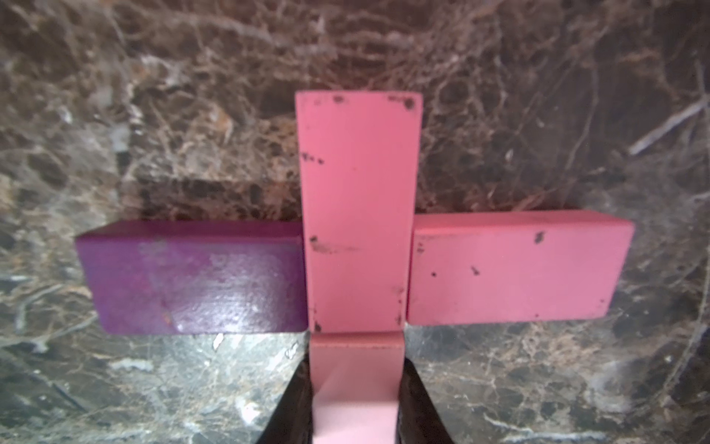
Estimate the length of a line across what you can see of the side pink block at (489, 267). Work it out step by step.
Real size: about 6.1 cm
Opposite edges: (410, 270), (624, 263)
Size in pixels = sqrt((624 - 410)^2 + (270 - 263)^2) = 214 px
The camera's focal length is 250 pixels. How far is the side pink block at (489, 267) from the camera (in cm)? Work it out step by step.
Depth = focal length * real size / size in pixels = 250 * 6.1 / 214 = 7.1 cm
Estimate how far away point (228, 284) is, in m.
0.070
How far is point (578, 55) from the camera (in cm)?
6.8
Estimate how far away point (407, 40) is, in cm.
6.5
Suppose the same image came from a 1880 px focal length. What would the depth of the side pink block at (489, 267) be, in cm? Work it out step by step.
Depth = focal length * real size / size in pixels = 1880 * 6.1 / 214 = 53.6 cm
